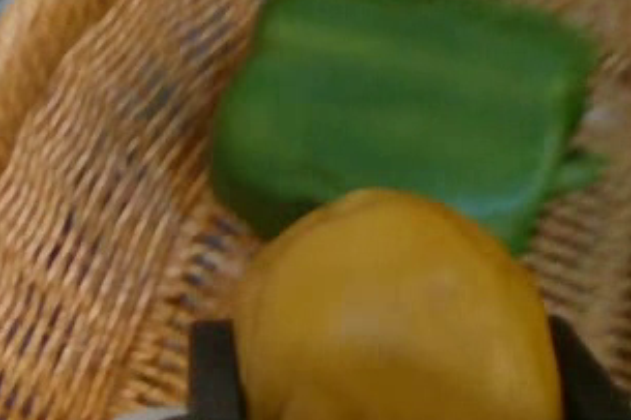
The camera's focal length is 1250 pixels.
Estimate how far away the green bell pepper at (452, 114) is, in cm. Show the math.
Real span ≈ 7.8 cm
Edge pixels: (220, 101), (579, 122)
Apparent span = √((579 − 220)² + (122 − 101)²) = 360 px
Depth = focal length × real span ÷ apparent span = 1250 × 7.8 ÷ 360 = 27.1 cm
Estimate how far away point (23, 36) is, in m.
0.28
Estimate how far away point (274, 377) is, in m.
0.16
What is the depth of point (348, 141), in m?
0.27
